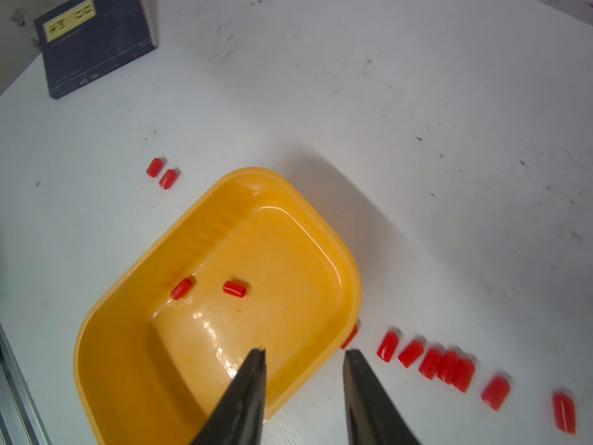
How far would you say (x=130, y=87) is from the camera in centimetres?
36.1

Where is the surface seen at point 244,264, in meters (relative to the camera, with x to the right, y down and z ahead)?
(-0.056, 0.042, 0.270)

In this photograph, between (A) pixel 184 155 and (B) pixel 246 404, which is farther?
(A) pixel 184 155

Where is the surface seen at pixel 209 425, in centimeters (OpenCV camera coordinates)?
(-2.1, 4.7, 6.2)

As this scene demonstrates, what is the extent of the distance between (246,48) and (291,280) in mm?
286

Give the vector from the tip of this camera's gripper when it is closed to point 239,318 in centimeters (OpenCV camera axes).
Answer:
(-6.0, 4.2, 16.3)

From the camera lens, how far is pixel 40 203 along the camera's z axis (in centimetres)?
35.4

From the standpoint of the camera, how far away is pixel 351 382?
8.0 cm

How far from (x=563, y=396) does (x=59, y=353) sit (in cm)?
50.4

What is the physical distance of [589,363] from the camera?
0.195 m

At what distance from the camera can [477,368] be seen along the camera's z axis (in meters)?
0.209

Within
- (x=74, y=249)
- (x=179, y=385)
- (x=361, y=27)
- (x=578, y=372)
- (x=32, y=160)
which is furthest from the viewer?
(x=32, y=160)

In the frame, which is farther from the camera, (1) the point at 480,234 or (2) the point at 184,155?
(2) the point at 184,155

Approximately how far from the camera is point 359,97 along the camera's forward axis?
282 millimetres

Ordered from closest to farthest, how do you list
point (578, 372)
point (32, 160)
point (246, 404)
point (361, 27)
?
point (246, 404), point (578, 372), point (361, 27), point (32, 160)

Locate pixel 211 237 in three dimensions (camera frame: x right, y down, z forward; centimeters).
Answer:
(-9.2, 1.5, 27.0)

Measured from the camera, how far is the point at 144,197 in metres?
0.318

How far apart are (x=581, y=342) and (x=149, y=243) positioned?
425mm

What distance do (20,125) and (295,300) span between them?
1.659 ft

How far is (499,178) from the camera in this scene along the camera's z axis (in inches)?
9.25

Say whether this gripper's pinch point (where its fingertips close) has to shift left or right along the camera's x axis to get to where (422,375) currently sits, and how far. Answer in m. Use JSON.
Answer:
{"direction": "right", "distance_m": 0.109}

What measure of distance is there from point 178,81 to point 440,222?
36.7cm

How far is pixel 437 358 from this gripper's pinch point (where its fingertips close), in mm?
179

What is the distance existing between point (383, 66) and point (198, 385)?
377mm

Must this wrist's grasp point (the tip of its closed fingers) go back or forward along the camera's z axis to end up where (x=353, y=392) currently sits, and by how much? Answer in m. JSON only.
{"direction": "back", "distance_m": 0.017}

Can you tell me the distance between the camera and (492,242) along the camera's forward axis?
0.226 meters

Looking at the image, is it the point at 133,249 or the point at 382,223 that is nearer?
the point at 382,223
